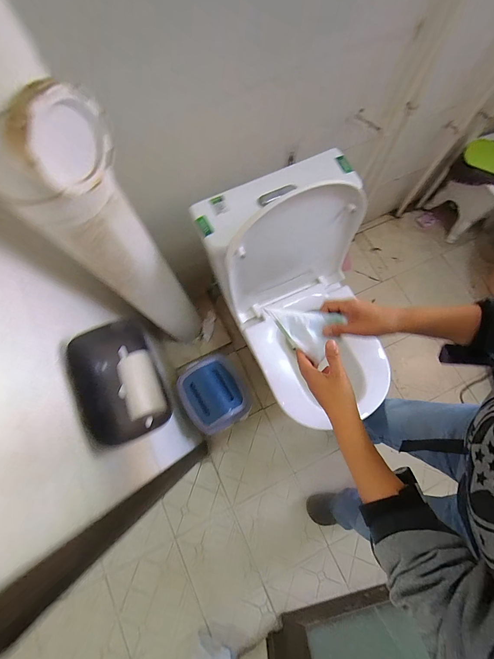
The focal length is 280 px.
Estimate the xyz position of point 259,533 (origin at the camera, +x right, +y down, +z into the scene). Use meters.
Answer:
(0.056, 0.905, 1.221)

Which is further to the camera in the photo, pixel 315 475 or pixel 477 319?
pixel 315 475

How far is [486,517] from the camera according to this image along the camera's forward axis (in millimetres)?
273

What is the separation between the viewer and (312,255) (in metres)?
0.946

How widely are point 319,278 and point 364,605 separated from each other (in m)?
1.331

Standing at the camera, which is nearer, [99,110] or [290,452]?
[99,110]

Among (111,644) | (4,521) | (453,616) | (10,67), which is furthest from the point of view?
(111,644)

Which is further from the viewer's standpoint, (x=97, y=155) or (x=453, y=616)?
(x=97, y=155)

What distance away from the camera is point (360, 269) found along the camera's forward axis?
147.5 centimetres

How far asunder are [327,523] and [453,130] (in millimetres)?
1913

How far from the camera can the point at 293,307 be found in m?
1.042

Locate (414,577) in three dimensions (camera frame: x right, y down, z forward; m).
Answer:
(0.167, 0.247, 0.271)

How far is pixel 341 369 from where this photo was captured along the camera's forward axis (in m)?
0.417

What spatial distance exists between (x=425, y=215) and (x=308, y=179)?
126.0 centimetres

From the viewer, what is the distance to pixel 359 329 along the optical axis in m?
0.458

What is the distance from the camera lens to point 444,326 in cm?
43.6

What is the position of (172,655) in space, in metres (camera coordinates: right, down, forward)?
(-0.311, 1.373, 1.166)

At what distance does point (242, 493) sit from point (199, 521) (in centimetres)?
22.6

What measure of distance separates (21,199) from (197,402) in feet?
2.400

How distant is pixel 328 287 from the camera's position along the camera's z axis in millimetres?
1039

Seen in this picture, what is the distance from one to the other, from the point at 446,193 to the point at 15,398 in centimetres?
196.4

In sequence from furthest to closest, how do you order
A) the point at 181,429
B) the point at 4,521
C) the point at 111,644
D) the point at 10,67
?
the point at 111,644 > the point at 181,429 > the point at 10,67 > the point at 4,521

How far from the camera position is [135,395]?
1.862 ft
